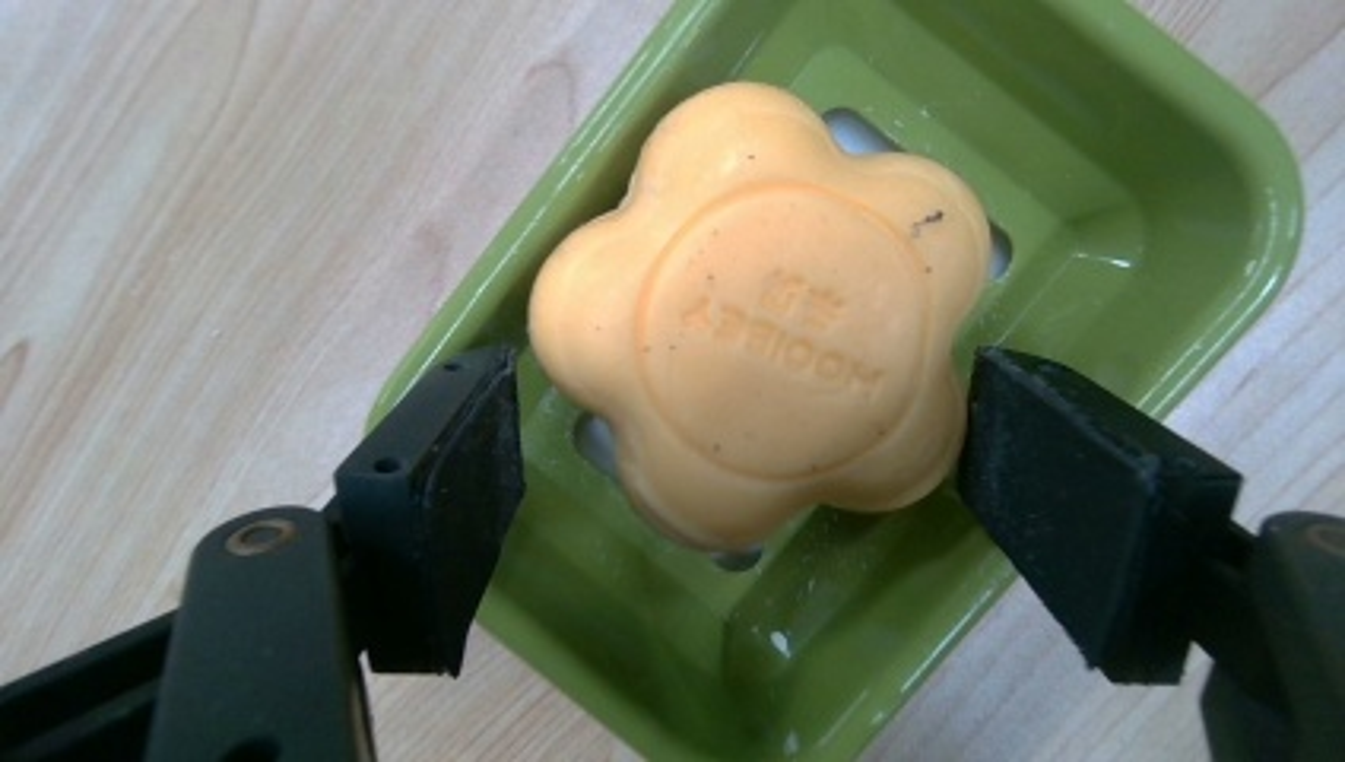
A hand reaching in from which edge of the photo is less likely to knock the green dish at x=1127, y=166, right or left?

Left

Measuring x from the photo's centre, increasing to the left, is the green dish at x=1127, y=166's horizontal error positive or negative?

Negative

